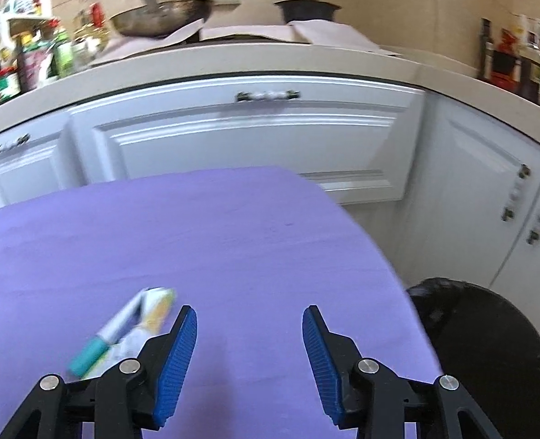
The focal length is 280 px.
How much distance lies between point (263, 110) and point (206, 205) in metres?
0.303

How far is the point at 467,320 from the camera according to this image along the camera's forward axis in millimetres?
297

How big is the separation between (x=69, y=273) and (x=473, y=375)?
0.515m

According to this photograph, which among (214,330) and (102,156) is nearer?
(214,330)

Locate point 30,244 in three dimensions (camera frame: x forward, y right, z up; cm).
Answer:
(23.5, -27.5, -2.3)

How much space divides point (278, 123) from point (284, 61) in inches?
5.15

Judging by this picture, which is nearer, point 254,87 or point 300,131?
point 254,87

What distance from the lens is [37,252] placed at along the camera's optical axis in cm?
22.6

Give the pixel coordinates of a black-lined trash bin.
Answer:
(490, 360)

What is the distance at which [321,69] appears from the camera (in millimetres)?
513

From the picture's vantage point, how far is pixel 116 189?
32.0 centimetres

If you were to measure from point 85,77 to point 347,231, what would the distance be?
21.40 inches

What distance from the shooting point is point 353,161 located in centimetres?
62.5

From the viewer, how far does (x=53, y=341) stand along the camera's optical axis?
14.7 centimetres

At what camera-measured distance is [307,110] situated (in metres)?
0.533

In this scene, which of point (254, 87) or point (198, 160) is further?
point (198, 160)

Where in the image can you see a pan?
(162,18)

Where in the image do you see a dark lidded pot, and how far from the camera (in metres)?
(306, 9), 0.649 metres

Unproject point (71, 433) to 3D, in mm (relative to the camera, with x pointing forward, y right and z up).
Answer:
(45, -54, -58)

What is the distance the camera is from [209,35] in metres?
0.500
